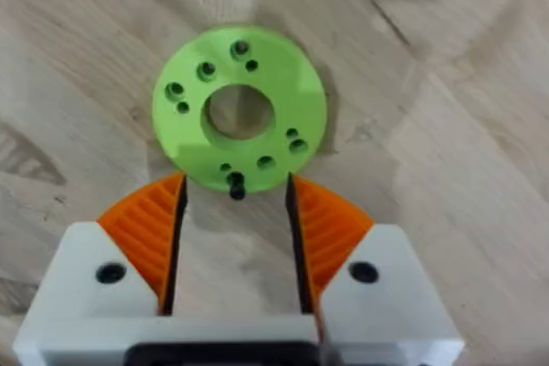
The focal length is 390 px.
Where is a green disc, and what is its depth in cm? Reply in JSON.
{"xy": [239, 55], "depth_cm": 18.4}
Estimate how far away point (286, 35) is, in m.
0.195
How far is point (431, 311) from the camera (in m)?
0.103
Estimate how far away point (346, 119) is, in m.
0.213
